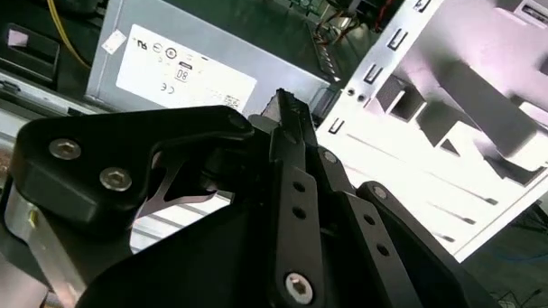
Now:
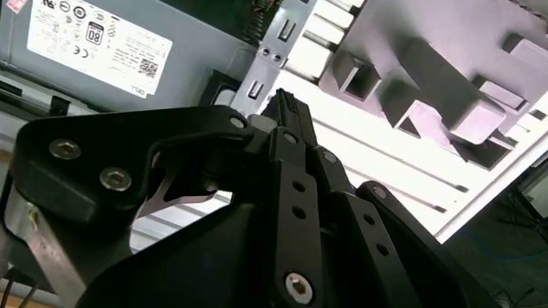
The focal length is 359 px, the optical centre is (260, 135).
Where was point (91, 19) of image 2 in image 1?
[181, 59]
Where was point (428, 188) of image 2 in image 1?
[459, 201]
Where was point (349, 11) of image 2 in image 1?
hidden
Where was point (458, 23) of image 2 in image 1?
[499, 47]
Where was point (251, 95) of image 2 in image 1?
[331, 130]
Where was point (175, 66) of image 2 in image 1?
[257, 102]
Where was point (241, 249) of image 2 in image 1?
on the gripper
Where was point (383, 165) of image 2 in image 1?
[417, 180]
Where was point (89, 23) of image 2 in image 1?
[179, 63]
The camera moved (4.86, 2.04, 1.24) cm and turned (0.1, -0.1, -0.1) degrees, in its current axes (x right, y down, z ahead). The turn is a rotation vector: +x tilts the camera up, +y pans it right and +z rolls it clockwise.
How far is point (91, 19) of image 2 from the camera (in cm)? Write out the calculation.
In image 1: (181, 59)
Lens distortion: small
Corrected for the turn = (181, 59) rotated by (-0.1, 0.1, 0.1) degrees = (182, 60)
Shift in x = 182 − 91 = 91 px
Pixels from centre = 182 − 260 = -78 px
Depth = (focal length × move right − pixels from centre × move ahead) / shift = (359 × 4.86 − (-78) × 1.24) / 91 = (1744.74 − (-96.72)) / 91 = 1841.46 / 91 = 20.2 cm
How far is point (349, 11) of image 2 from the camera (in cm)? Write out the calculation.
In image 1: hidden, so can't triangulate
Depth by eye ≈ 34.1 cm
